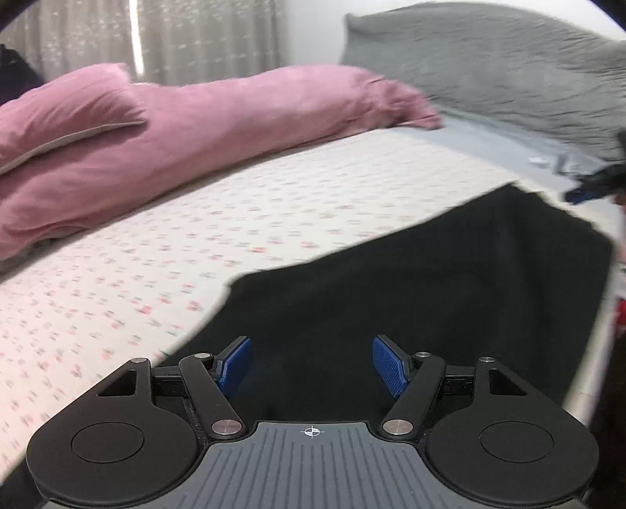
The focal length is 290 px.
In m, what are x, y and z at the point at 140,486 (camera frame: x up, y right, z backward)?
(-0.040, -0.032, -0.036)

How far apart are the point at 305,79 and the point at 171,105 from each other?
1.256 feet

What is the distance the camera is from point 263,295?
26.6cm

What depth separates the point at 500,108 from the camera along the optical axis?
88.8cm

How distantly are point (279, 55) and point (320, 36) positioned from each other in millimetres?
465

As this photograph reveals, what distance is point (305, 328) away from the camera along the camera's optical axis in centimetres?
23.8

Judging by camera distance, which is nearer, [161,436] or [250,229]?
[161,436]

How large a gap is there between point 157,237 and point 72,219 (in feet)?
0.742

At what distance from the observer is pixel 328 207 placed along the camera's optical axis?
1.398 ft

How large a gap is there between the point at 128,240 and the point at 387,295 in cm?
38.9

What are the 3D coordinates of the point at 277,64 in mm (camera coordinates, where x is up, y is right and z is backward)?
(1755, -302, -2018)

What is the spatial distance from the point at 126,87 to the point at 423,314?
2.156ft

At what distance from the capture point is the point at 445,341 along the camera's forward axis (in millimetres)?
221

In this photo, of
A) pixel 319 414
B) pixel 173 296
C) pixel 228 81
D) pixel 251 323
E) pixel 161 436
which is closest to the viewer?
pixel 161 436

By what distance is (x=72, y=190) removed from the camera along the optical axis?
14.89 inches

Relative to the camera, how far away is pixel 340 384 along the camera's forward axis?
0.199 m

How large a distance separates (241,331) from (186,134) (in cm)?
45.1

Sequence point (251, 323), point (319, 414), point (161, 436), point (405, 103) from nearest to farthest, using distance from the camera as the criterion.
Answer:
point (161, 436)
point (319, 414)
point (251, 323)
point (405, 103)

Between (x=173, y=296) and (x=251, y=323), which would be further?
(x=173, y=296)

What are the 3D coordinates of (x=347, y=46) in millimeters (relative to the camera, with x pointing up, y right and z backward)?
(1412, 214, -1429)

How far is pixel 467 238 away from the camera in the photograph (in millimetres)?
338

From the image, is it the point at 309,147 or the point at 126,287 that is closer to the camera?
the point at 126,287

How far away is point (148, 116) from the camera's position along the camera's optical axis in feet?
1.527
